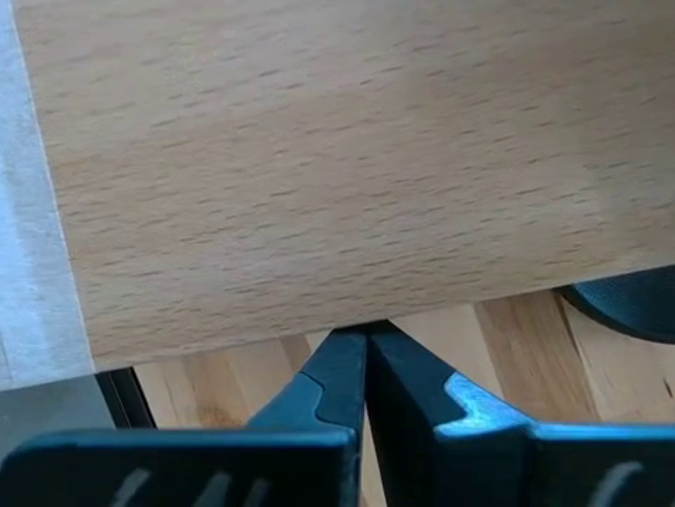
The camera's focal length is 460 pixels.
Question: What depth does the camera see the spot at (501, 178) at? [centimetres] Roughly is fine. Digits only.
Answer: 9

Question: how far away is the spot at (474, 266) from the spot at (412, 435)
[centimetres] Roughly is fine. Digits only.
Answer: 4

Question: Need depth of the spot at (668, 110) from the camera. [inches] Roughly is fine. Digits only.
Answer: 3

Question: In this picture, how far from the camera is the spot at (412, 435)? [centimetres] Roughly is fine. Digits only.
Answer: 7

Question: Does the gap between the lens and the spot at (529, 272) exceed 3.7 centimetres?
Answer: Yes.

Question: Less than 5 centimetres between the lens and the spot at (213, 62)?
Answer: No.

